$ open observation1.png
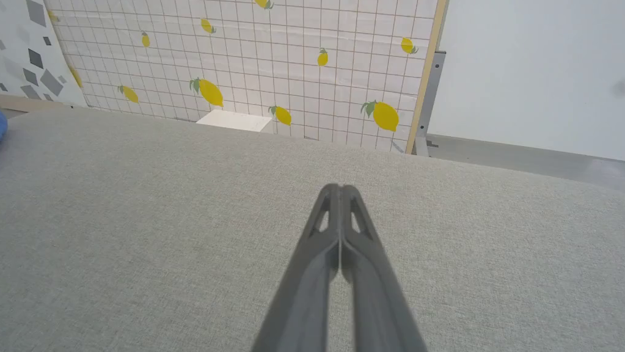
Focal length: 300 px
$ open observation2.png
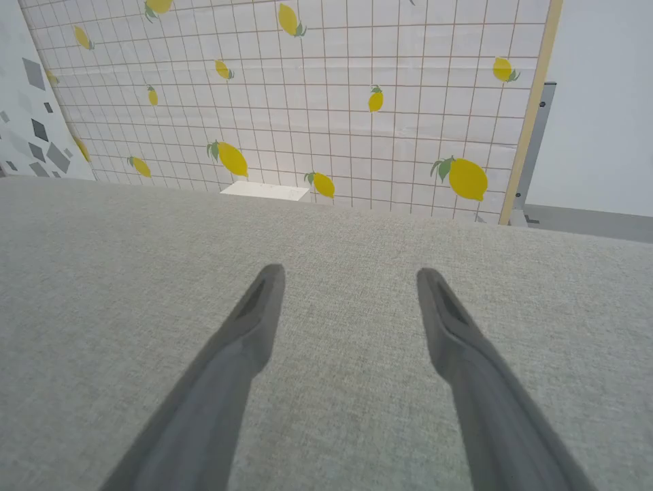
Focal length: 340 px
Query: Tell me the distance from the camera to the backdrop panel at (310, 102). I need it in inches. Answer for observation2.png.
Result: Around 29.1 inches
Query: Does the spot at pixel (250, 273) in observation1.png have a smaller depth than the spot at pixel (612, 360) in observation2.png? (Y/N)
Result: N
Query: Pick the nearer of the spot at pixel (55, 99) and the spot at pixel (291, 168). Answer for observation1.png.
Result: The spot at pixel (291, 168)
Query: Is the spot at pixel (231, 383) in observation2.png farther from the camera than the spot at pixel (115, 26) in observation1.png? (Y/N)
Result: N
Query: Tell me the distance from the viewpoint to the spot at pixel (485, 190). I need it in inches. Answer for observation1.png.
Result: Around 14.5 inches
